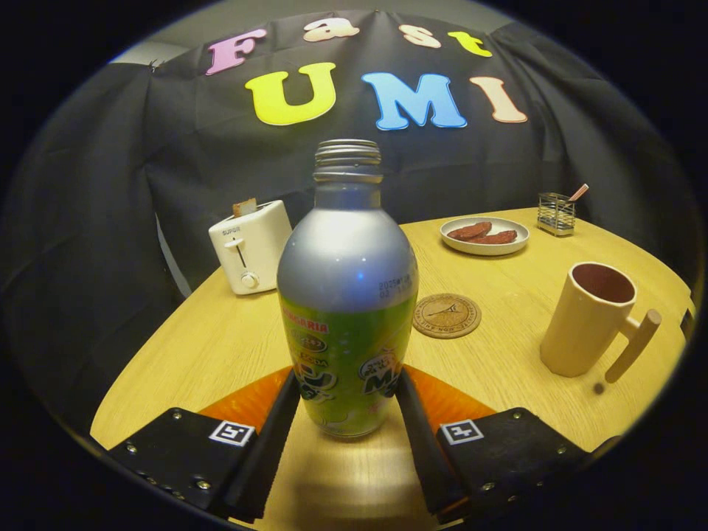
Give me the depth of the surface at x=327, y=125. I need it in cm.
63.6 centimeters

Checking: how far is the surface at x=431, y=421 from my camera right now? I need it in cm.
7.7 centimeters

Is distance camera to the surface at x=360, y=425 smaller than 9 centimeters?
no

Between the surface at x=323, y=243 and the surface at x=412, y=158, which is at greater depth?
the surface at x=412, y=158

